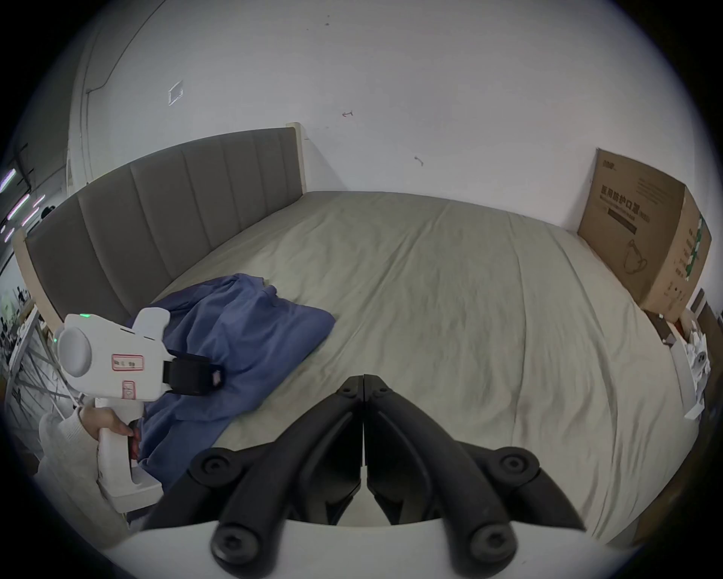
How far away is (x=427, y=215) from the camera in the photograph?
27.39 inches

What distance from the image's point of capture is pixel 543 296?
13.85 inches

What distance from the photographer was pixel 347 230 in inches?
23.34

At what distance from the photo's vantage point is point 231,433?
0.190 m

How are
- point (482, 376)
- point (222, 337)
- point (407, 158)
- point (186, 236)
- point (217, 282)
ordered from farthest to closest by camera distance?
point (407, 158)
point (186, 236)
point (217, 282)
point (222, 337)
point (482, 376)

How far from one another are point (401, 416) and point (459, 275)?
0.401 metres

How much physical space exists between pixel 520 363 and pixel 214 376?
0.432m

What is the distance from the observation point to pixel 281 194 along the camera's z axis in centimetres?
84.3

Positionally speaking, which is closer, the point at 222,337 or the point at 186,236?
the point at 222,337

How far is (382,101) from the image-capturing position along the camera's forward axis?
0.696 metres

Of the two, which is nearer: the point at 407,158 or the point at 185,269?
the point at 185,269

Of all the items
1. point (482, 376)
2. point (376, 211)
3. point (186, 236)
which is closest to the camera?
point (482, 376)

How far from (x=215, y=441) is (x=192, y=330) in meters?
0.197

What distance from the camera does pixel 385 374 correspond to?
0.846ft

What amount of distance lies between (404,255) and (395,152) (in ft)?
2.128

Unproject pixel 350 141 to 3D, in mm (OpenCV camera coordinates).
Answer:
(-54, -697, 851)

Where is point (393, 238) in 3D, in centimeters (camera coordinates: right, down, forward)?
(8.3, -13.3, 54.5)

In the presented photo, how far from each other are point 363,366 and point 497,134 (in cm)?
102.4

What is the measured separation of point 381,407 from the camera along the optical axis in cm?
7.6

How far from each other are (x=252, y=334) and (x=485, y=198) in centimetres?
103.9

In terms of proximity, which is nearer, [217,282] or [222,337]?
[222,337]

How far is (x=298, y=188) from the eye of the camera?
950 millimetres

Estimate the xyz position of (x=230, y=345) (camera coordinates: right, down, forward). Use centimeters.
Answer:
(-19.2, 8.1, 27.0)
